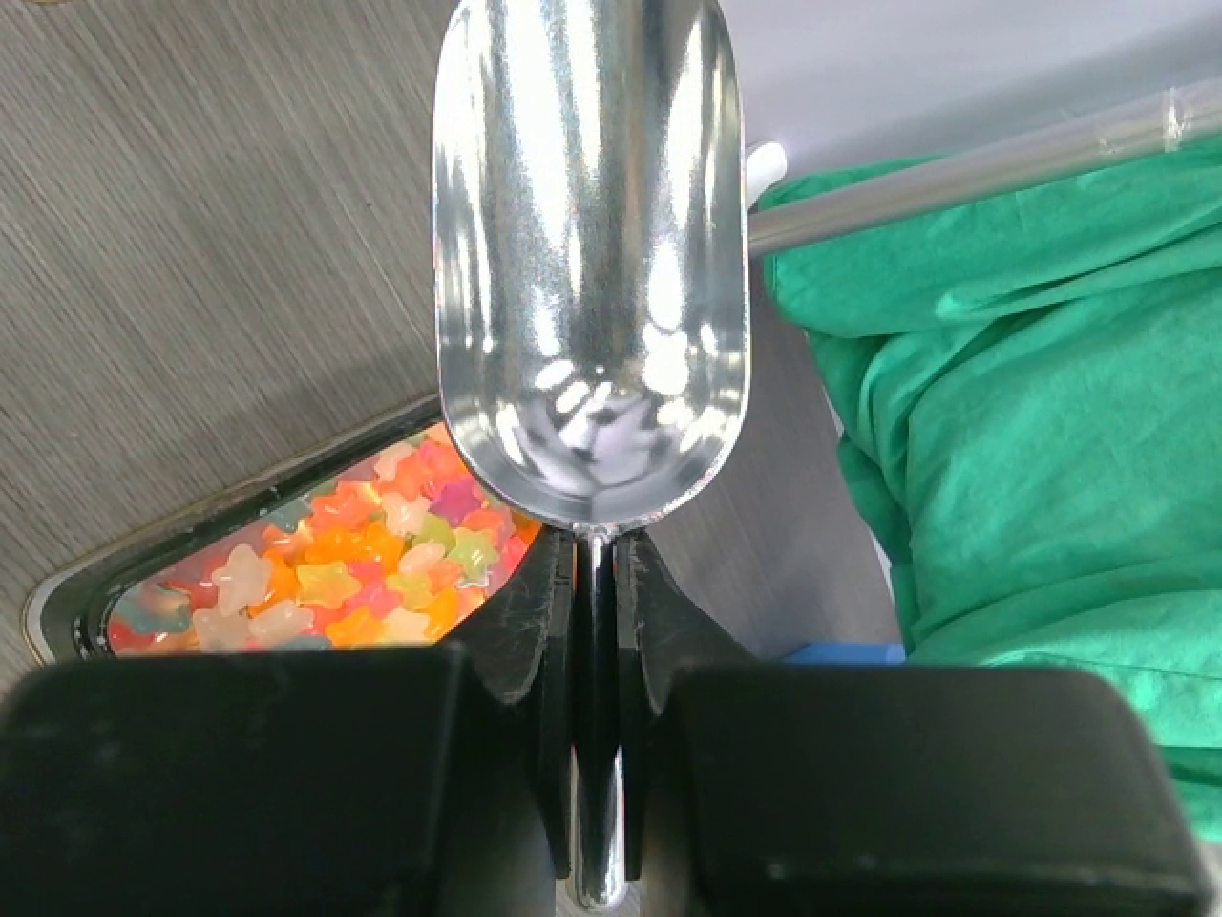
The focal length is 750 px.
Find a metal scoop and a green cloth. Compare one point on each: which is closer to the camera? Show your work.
Metal scoop: pixel (592, 228), depth ≈ 14.0 cm
Green cloth: pixel (1016, 348), depth ≈ 37.8 cm
Comparison: 14.0 < 37.8
Closer: metal scoop
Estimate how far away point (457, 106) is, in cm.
13.6
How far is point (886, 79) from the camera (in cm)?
50.2
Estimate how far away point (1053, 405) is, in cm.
35.0
